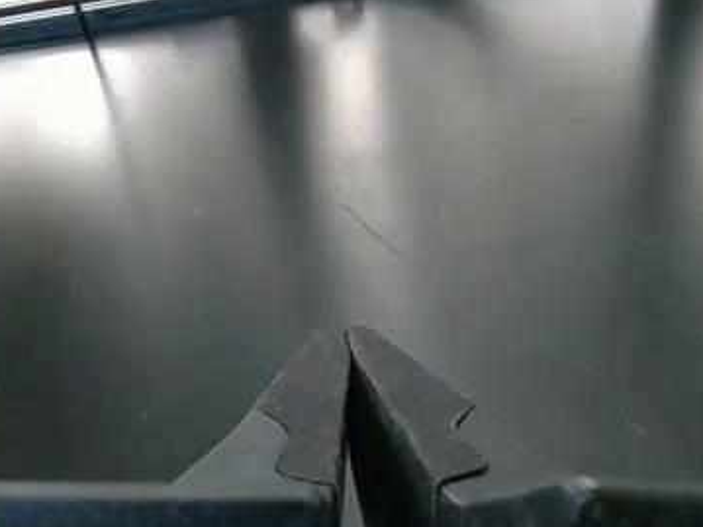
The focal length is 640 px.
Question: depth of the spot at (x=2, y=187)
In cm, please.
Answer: Approximately 35.2 centimetres.

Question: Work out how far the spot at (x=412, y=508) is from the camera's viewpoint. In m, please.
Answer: Estimated at 0.069 metres.

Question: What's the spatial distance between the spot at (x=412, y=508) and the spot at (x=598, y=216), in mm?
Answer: Roughly 230 millimetres.

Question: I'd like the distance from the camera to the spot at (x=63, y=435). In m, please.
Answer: 0.216 metres from the camera.

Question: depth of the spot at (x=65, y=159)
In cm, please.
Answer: Somewhere near 36.7 centimetres.

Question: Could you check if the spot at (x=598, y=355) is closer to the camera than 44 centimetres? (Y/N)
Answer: Y

